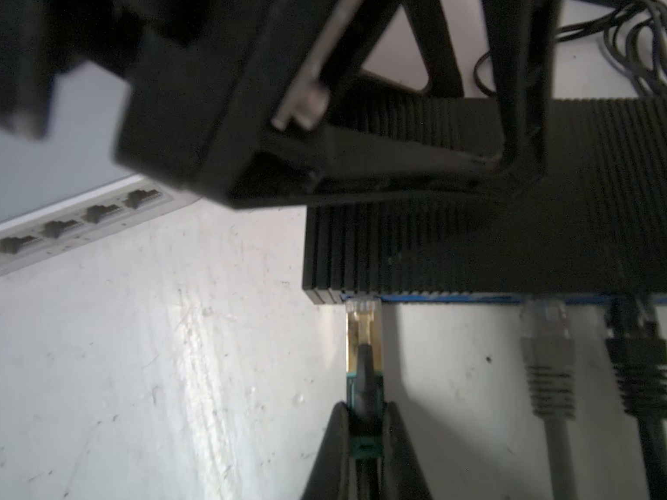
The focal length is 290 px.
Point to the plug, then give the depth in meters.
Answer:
[363,336], 0.095 meters

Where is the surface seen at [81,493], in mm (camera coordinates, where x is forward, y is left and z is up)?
(105, 80, -74)

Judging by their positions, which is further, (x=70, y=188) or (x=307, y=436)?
(x=70, y=188)

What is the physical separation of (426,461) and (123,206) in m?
0.137

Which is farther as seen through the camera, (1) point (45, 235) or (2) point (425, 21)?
(1) point (45, 235)

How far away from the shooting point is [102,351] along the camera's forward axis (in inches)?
4.58

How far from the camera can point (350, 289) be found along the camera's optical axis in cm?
8.9

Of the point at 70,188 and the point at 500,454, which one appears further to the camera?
the point at 70,188

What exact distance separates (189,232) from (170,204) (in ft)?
0.042

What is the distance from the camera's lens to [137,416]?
0.358ft

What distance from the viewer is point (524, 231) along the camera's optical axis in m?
0.088

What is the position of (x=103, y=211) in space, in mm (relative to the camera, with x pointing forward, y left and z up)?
(122, 87, 14)

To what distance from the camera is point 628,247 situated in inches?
3.26

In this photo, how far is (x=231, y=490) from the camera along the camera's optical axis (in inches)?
3.90

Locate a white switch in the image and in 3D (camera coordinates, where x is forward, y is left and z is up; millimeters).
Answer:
(52,232), at (120, 102, 6)

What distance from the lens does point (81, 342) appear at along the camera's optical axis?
11.8cm

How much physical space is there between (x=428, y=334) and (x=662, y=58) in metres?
0.151

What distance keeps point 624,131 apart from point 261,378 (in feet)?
0.508

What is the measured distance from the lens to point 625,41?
0.121 m
